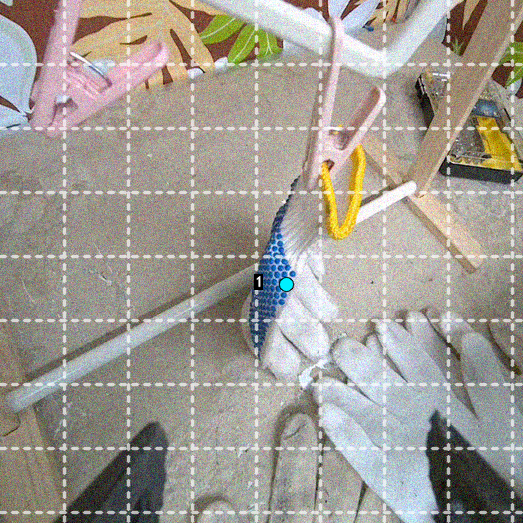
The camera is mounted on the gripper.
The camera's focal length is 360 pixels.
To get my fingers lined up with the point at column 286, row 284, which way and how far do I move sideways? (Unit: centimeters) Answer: left: 0.9 cm
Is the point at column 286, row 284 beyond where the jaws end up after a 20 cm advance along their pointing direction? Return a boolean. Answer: false
